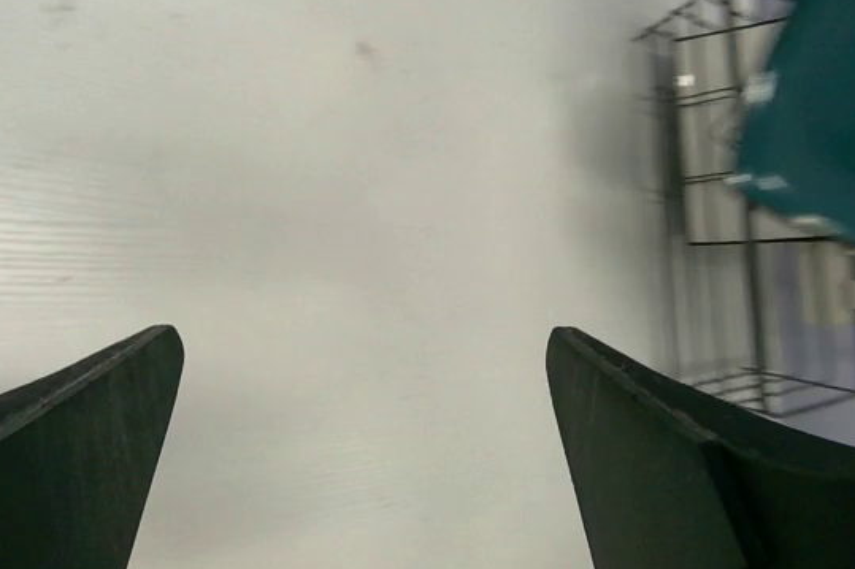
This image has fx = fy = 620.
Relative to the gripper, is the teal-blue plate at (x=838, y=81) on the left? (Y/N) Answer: N
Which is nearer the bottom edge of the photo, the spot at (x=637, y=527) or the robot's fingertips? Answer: the spot at (x=637, y=527)
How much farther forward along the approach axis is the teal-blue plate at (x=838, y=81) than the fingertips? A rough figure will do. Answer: about 0.25 metres
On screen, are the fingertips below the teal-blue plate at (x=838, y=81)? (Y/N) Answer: Y
